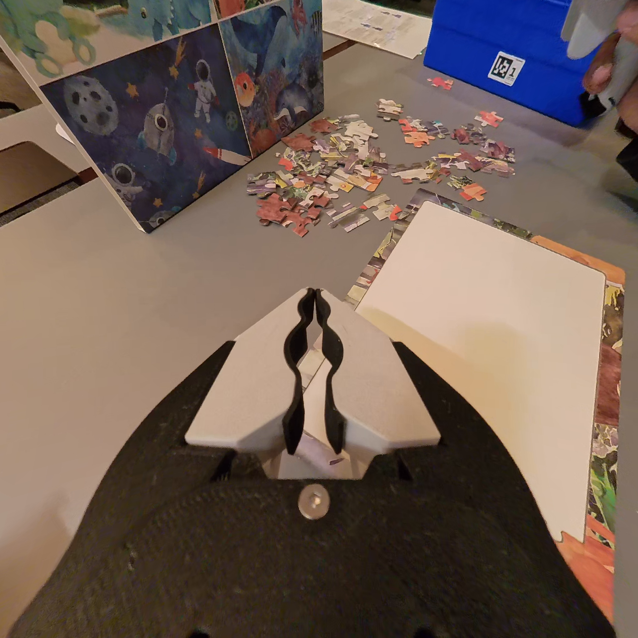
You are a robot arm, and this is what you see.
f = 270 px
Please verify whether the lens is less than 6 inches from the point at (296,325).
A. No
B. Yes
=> B.
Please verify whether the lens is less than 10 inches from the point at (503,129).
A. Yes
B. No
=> B.
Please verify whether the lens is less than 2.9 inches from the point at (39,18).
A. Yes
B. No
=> B.
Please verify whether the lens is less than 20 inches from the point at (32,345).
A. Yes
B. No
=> A.
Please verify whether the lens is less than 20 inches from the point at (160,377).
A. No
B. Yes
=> B.
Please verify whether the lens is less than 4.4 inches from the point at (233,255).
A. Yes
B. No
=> B.
